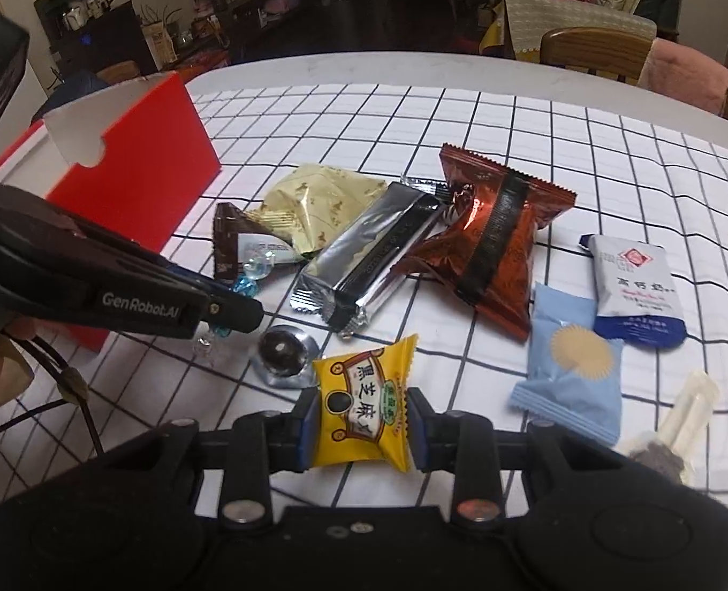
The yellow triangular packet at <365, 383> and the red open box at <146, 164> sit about 0.25 m from each other.
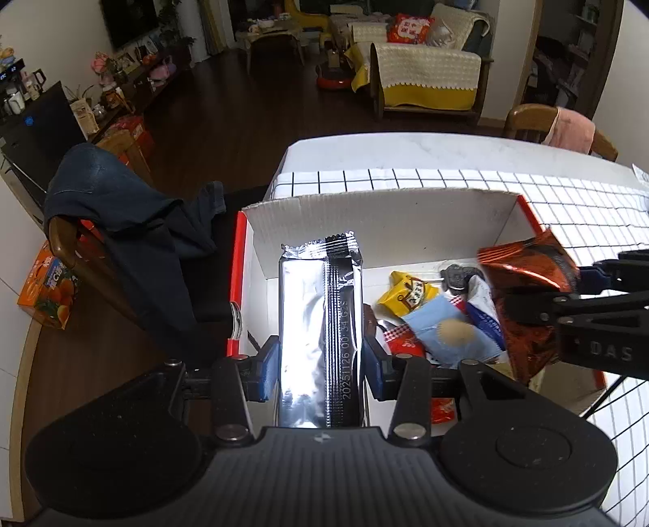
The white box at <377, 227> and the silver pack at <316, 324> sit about 0.17 m from each other.
